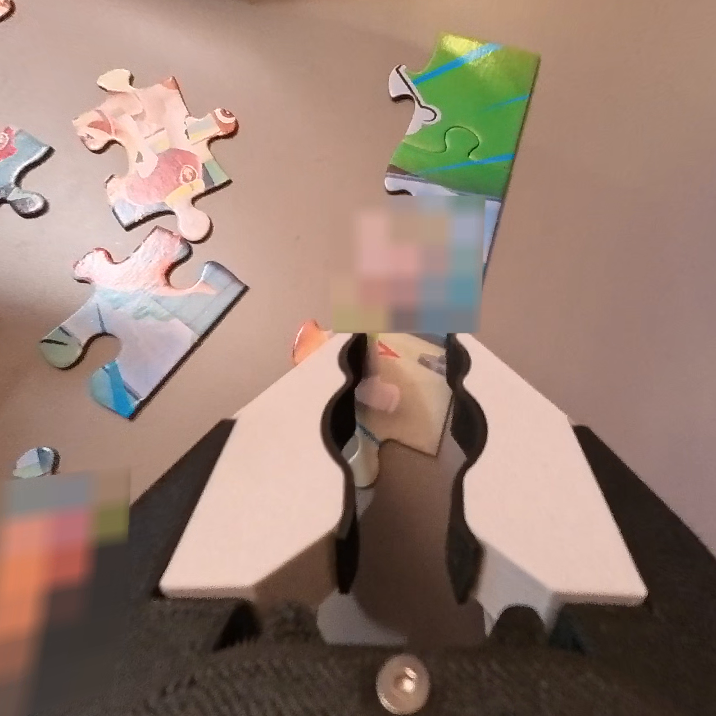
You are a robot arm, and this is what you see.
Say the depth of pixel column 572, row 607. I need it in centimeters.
Around 5.8 centimeters
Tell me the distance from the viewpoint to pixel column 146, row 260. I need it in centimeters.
Around 17.6 centimeters
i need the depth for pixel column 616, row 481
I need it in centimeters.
Around 7.5 centimeters
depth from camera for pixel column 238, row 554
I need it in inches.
Around 2.7 inches
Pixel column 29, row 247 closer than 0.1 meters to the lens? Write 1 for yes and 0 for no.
0
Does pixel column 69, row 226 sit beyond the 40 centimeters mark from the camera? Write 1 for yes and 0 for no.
0
